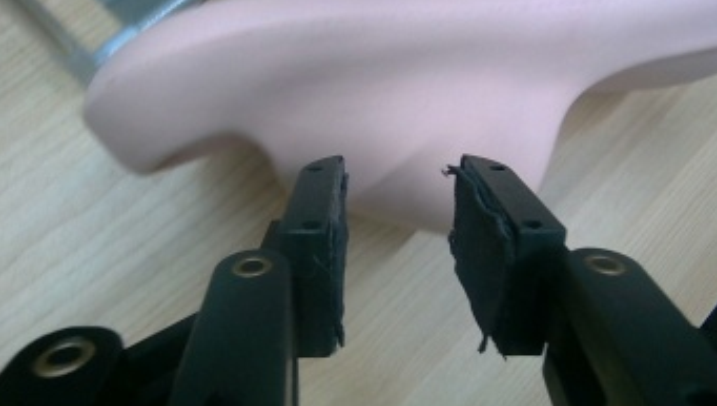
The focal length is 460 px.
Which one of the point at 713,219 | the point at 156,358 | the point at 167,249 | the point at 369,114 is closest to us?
the point at 156,358

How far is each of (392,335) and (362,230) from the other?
49 millimetres

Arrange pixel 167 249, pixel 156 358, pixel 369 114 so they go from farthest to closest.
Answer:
1. pixel 167 249
2. pixel 369 114
3. pixel 156 358

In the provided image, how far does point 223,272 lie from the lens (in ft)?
0.246

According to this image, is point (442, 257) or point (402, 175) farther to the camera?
point (442, 257)

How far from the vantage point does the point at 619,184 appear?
228 mm

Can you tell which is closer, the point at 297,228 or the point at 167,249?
the point at 297,228

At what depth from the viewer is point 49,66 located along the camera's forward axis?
0.701 feet

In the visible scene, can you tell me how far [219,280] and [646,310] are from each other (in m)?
0.064

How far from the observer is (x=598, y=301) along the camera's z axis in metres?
0.066

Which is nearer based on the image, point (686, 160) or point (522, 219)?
point (522, 219)

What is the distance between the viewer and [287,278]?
7.4 cm

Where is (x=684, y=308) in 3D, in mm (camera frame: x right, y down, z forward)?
(161, 52, 219)

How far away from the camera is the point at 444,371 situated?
0.666 feet

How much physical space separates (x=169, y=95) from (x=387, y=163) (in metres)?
0.073

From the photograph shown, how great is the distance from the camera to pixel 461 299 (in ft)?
0.688

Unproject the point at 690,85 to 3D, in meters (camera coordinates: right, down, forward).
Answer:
(0.182, -0.065, 0.243)

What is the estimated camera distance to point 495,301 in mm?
86

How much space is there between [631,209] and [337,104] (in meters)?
0.166

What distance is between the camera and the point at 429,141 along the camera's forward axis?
161 mm

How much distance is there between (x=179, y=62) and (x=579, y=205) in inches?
7.48

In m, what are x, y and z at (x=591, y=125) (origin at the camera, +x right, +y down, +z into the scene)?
(0.121, -0.041, 0.233)

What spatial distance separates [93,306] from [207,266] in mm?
49
